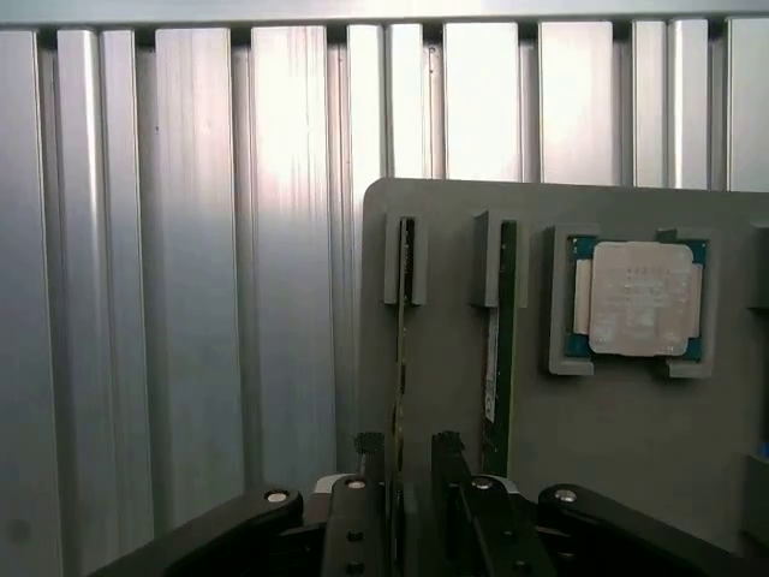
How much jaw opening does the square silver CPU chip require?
~4.3 cm.

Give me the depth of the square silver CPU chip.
~17.8 cm.

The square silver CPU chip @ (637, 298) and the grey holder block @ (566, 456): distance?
~7.0 cm.

